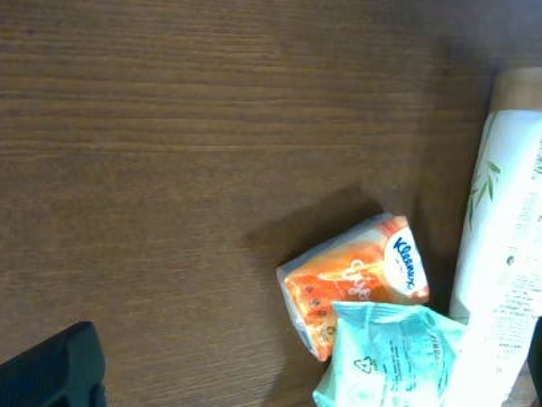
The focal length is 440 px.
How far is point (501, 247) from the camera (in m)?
0.247
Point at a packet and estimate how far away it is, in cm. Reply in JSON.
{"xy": [385, 383], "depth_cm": 21.3}
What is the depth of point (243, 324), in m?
0.235
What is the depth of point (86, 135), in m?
0.211
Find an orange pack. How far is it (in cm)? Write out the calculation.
Location: (363, 267)
Edges: (292, 318), (417, 249)
Apparent size = sqrt((417 - 292)**2 + (318 - 249)**2) = 143 px
Physical size ~ 7.7 cm
Depth = focal length * physical size / apparent size = 440 * 7.7 / 143 = 23.7 cm
